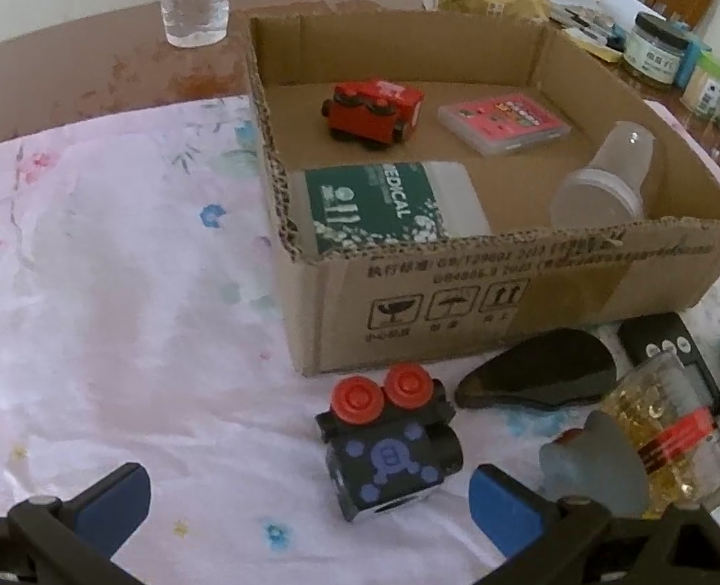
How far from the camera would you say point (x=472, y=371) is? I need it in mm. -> Depth: 217 millimeters.
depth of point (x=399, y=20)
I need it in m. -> Estimated at 0.337 meters.
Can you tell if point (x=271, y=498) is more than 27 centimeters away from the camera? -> no
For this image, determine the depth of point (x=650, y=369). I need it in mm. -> Looks like 191 millimeters.
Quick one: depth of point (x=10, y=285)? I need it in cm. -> 22.6 centimeters or so.
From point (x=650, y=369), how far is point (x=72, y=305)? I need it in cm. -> Around 26.8 centimeters, point to point.
